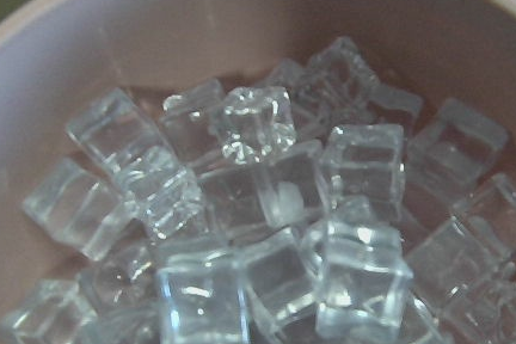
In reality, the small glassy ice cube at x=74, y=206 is 2.8 cm wide.
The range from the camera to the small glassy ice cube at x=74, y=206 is 17.1 cm.
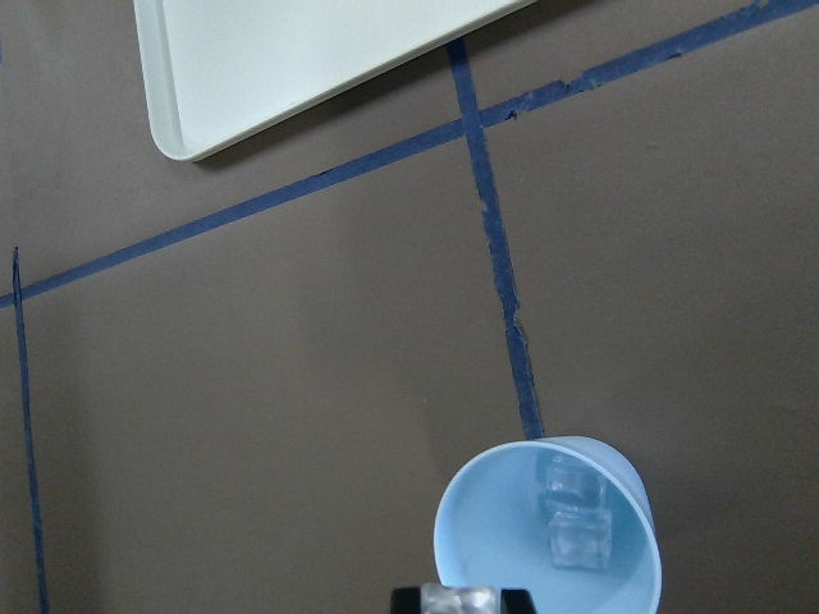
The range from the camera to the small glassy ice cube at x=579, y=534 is 26.0 cm.
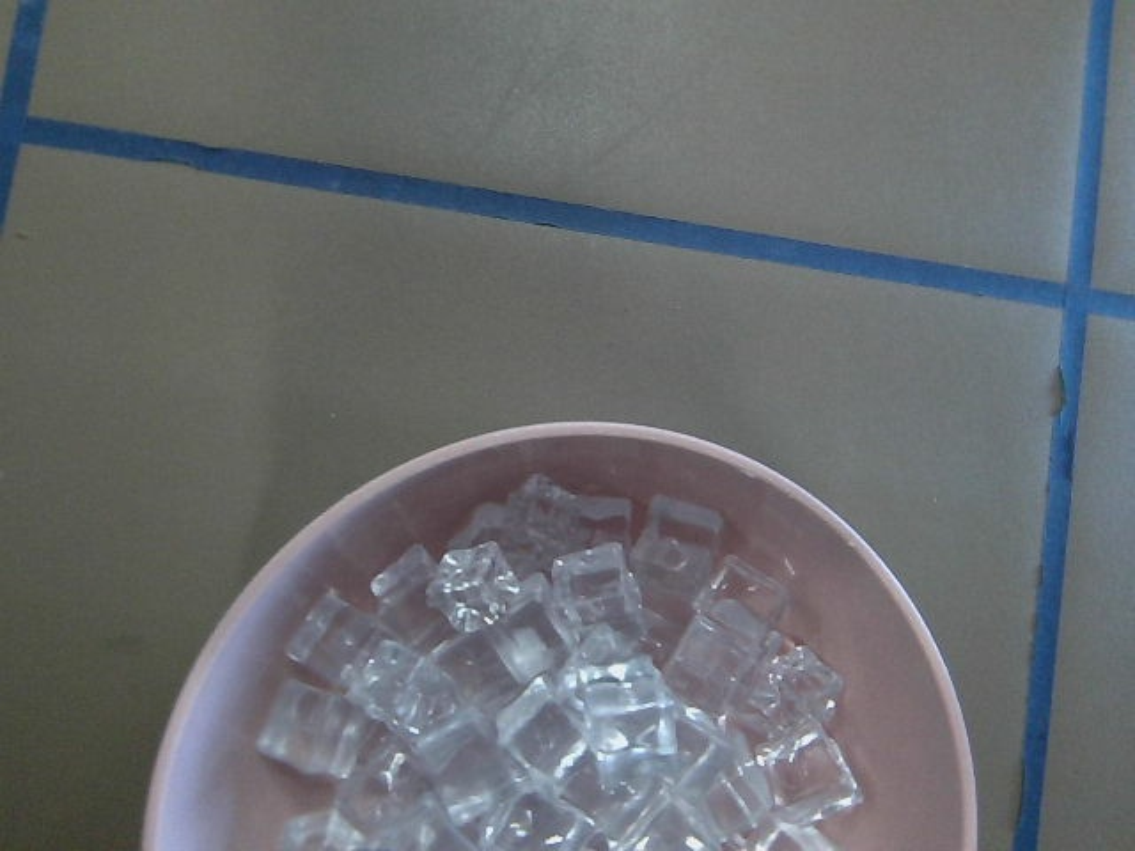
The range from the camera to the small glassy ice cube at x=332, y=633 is 23.8 cm.
